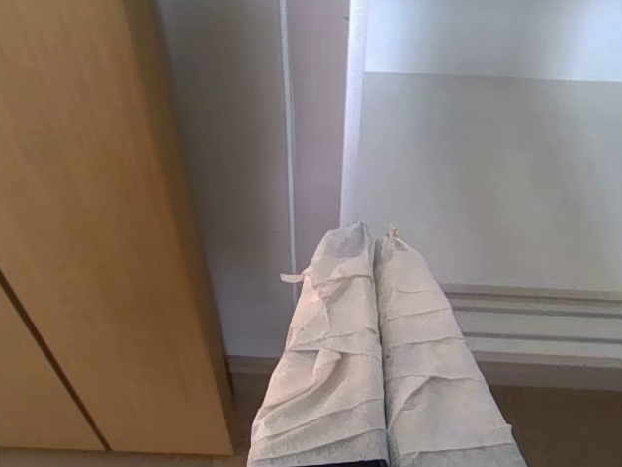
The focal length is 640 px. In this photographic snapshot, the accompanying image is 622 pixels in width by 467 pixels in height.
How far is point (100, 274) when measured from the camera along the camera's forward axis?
1.593ft

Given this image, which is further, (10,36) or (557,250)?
(557,250)

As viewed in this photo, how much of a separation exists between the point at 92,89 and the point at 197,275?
195mm

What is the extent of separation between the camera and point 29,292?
50.2 cm

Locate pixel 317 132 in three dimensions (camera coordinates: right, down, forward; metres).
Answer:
(0.006, -0.084, 0.543)

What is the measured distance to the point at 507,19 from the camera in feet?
3.400

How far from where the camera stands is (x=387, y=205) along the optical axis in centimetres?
94.1

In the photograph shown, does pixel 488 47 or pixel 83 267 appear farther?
pixel 488 47

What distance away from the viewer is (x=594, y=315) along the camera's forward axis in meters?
0.850

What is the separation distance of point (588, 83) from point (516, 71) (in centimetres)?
12.0

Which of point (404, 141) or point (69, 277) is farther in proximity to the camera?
point (404, 141)

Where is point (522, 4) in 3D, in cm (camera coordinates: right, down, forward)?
(32.6, -35.2, 101.2)

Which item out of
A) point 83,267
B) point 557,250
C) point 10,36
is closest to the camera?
point 10,36

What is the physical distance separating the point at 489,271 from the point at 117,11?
0.672 m

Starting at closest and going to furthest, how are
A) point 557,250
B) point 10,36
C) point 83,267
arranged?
1. point 10,36
2. point 83,267
3. point 557,250

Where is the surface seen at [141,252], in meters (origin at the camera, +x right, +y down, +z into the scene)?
(-0.124, 0.014, 0.468)

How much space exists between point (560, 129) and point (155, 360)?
0.758m

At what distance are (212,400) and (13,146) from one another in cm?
34.7

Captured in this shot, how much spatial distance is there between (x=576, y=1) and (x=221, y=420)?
81.7cm

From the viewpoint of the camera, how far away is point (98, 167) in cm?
40.4

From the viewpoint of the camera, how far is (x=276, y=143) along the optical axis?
0.535 metres

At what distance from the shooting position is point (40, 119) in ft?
1.232

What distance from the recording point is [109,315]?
1.730 ft
